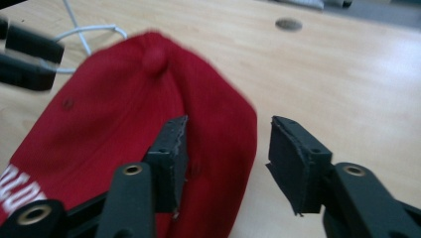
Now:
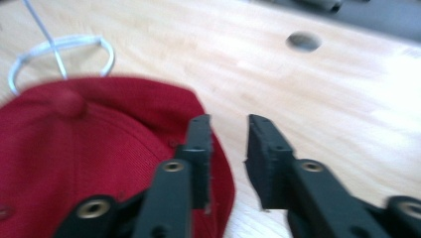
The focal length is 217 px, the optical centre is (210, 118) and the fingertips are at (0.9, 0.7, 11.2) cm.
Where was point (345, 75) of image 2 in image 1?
[325, 47]
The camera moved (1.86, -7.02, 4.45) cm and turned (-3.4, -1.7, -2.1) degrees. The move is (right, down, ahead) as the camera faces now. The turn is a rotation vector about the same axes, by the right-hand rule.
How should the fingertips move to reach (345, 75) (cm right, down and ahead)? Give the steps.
In image 1: (325, 47)
Lens distortion: small
Without the rotation = (325, 47) rotated by (3.4, 1.7, 2.1) degrees = (339, 36)
Shift in y = 36 - 75 = -39 px
Pixels from centre = 36 - 118 = -82 px
Depth = (focal length * move down - pixels from centre * move ahead) / shift = (217 * (-7.02) - (-82) * 4.45) / (-39) = (-1523.34 - (-364.9)) / (-39) = -1158.44 / (-39) = 29.7 cm
Right of the camera ≈ 18.7 cm
Down from the camera ≈ -5.9 cm
Offset = (right, down, depth) - fingertips = (18.7, -5.9, 29.7) - (0.9, 0.7, 11.2) = (17.8, -6.6, 18.5) cm
Would the fingertips close on that exact spot? no
